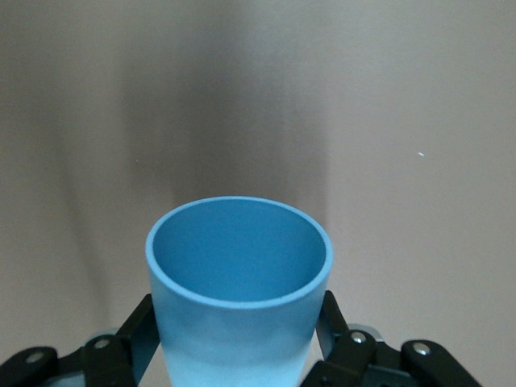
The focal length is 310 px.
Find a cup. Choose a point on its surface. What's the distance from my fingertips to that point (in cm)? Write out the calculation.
Where the fingertips would meet: at (239, 308), depth ≈ 16.4 cm
Cup: at (240, 264), depth ≈ 17.7 cm
Forward = object depth - fingertip depth = 17.7 - 16.4 = 1.3 cm
Right of the fingertips ≈ 0.0 cm
Down from the fingertips ≈ -2.1 cm
Distance = √(forward² + right² + down²) = √(1.3² + 0.0² + (-2.1)²) = 2.5 cm
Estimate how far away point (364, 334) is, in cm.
11.6
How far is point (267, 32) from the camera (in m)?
0.223
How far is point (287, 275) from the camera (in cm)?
16.8
